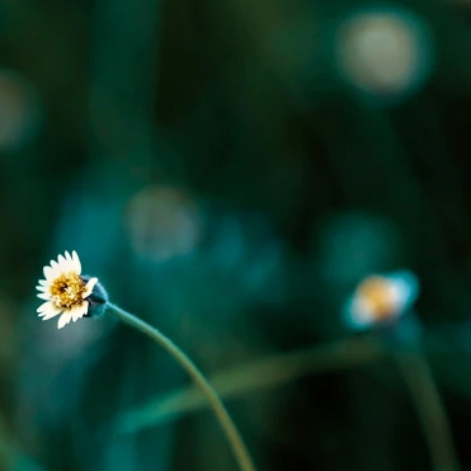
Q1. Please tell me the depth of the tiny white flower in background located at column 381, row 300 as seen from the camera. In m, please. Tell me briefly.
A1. Roughly 0.293 m.

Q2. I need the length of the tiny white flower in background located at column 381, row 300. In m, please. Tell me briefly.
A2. I'd guess 0.015 m.

